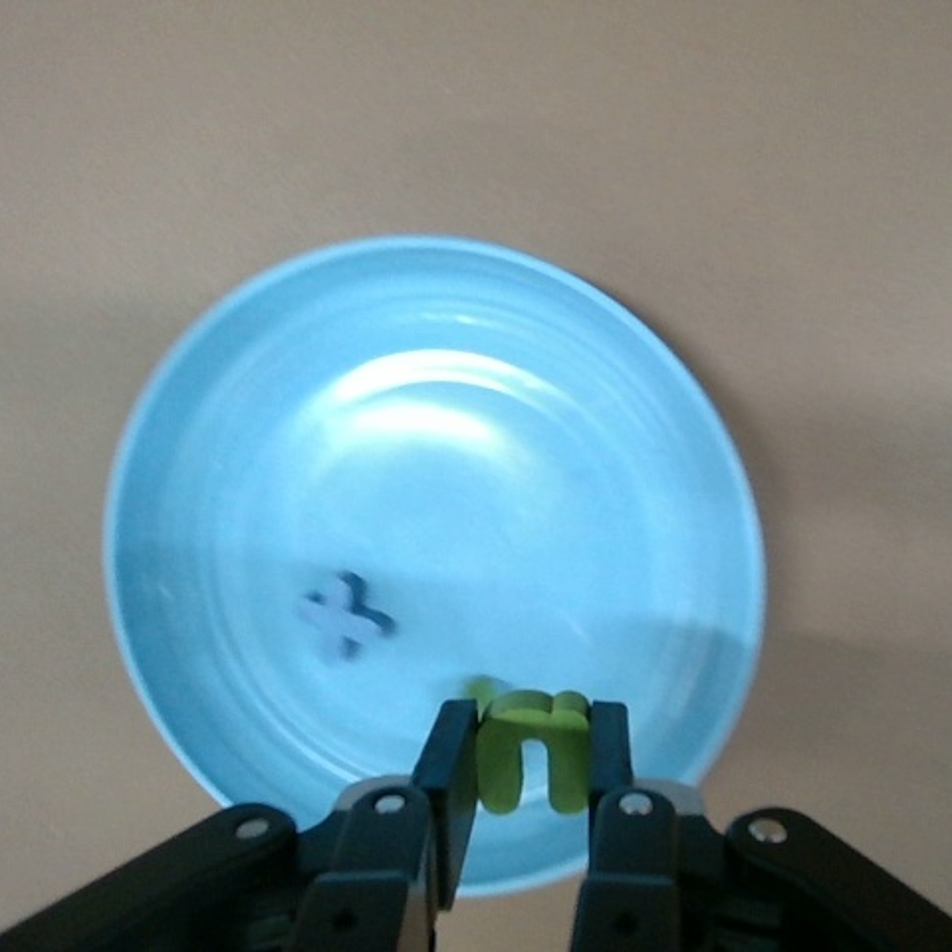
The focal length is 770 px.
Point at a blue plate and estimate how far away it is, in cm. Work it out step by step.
Pixel: (417, 471)
Opposite edges: (106, 558), (748, 486)
Size in the image = sqrt((748 - 106)**2 + (558 - 486)**2) = 646 px
True size ~ 19.5 cm
Distance from the camera = focal length * true size / size in the image = 770 * 19.5 / 646 = 23.2 cm
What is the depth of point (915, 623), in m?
0.24
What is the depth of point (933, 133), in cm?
21.8
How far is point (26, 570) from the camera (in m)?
0.27
